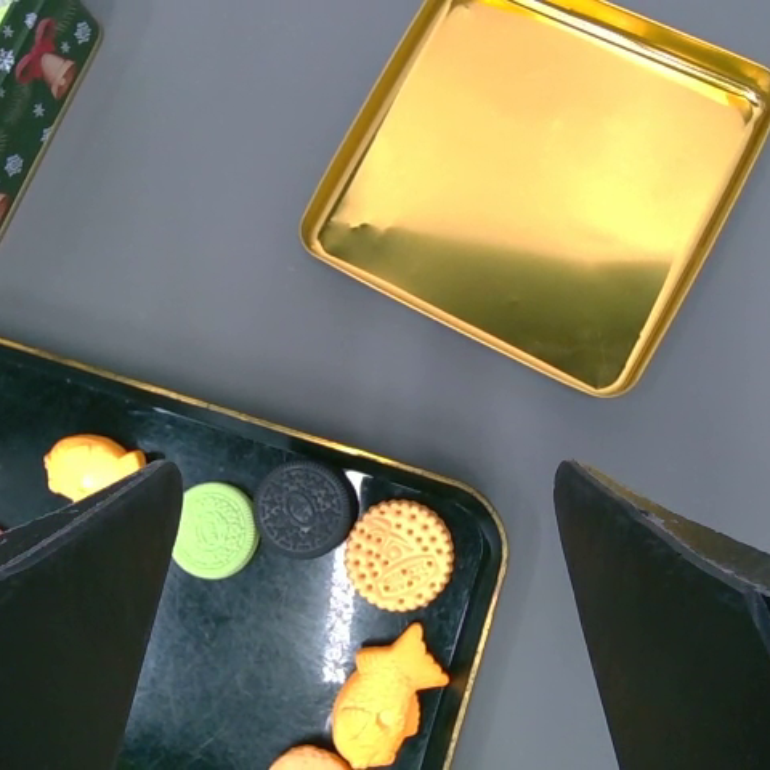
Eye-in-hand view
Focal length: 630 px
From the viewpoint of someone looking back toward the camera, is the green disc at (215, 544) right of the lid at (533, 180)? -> yes
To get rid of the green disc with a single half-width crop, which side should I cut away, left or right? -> left
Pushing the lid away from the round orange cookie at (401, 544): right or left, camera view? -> right
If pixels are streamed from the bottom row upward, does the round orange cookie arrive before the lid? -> yes
